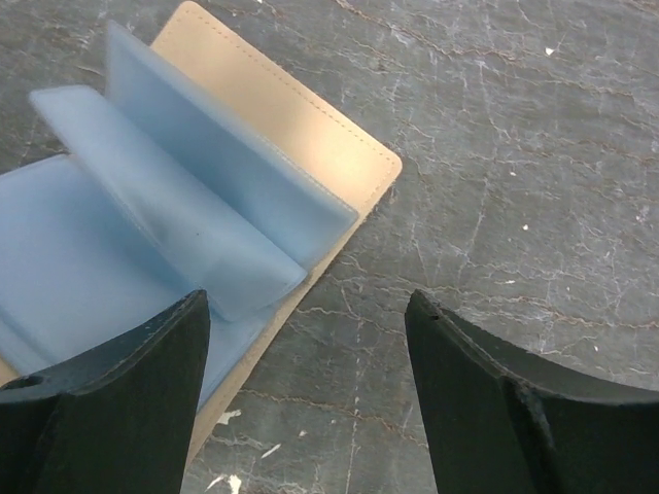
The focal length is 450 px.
how far do the fingers have to go forward to get to the beige wallet
Tell me briefly. -> 2.3 inches along the approach axis.
How far is the beige wallet displaced sideways from the gripper fingers? Tell me briefly. -> 0.6 inches to the right, roughly.
